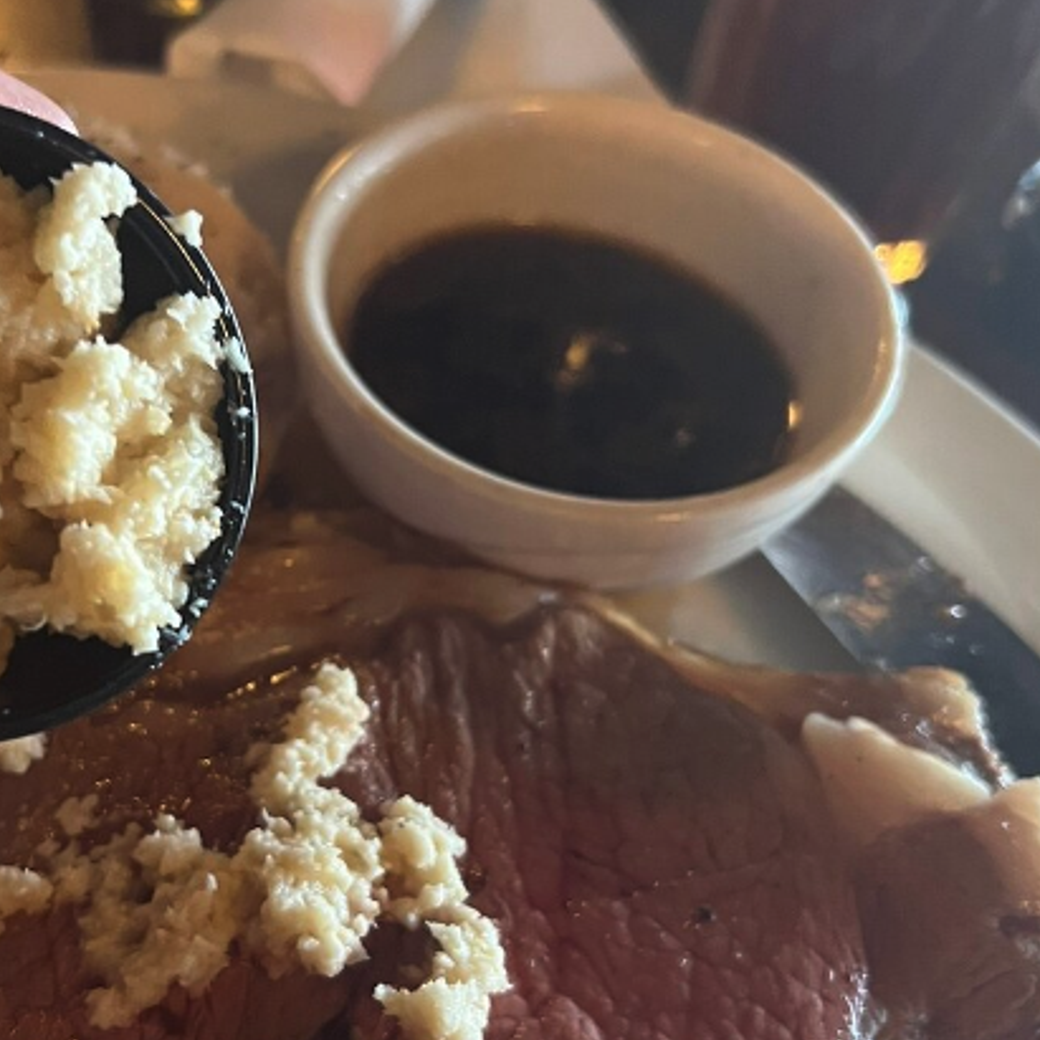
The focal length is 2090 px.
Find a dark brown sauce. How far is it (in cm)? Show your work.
Pixel: (575, 363)
Edges: (358, 307), (788, 418)
Apparent size = sqrt((788 - 358)^2 + (418 - 307)^2) = 444 px
Actual size ≈ 6.6 cm
Distance from the camera = focal length * actual size / apparent size = 2090 * 6.6 / 444 = 31.1 cm
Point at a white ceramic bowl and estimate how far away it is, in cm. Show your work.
Pixel: (649, 211)
Edges: (294, 256), (897, 373)
Apparent size = sqrt((897 - 294)^2 + (373 - 256)^2) = 614 px
Actual size ≈ 9.0 cm
Distance from the camera = focal length * actual size / apparent size = 2090 * 9.0 / 614 = 30.6 cm
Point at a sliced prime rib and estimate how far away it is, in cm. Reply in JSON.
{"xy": [618, 907], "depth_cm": 27.3}
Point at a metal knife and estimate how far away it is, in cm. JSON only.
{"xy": [947, 636], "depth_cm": 30.5}
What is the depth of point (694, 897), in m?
0.27
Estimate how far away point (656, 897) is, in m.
0.27
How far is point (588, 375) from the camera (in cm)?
31.1
